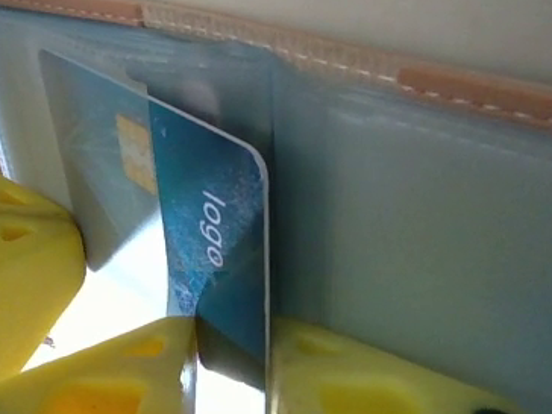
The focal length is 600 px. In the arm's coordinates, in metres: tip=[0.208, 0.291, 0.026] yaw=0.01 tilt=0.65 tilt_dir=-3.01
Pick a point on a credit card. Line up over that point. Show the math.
Credit card: pixel (211, 225)
Going straight down, the gripper lands at: (231, 345)
Error right in the image ≈ -0.004 m
Error up in the image ≈ 0.022 m
Image right, in the arm's axes = (cos(yaw), sin(yaw)) = (cos(0.01), sin(0.01)) = (1.000, 0.010)
Image up, in the arm's axes = (-sin(yaw), cos(yaw)) = (-0.010, 1.000)
Move = error right * image right + error up * image up = -0.004 * (1.000, 0.010) + 0.022 * (-0.010, 1.000) = (-0.004, 0.022) m
Target = tip + move = (0.208, 0.291) + (-0.004, 0.022) = (0.204, 0.313) m
Length of the move = sqrt((-0.004)^2 + 0.022^2) = 0.022 m
Lined up before the move (within 0.02 m)? 0.022 >= 0.02, so no
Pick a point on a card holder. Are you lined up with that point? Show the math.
Card holder: pixel (499, 93)
Going straight down, the gripper lands at: (231, 345)
Error right in the image ≈ 0.027 m
Error up in the image ≈ 0.049 m
Image right, in the arm's axes = (cos(yaw), sin(yaw)) = (cos(0.01), sin(0.01)) = (1.000, 0.010)
Image up, in the arm's axes = (-sin(yaw), cos(yaw)) = (-0.010, 1.000)
Move = error right * image right + error up * image up = 0.027 * (1.000, 0.010) + 0.049 * (-0.010, 1.000) = (0.027, 0.049) m
Target = tip + move = (0.208, 0.291) + (0.027, 0.049) = (0.235, 0.340) m
Length of the move = sqrt(0.027^2 + 0.049^2) = 0.056 m
Lined up (within 0.02 m)? 0.056 >= 0.02, so no
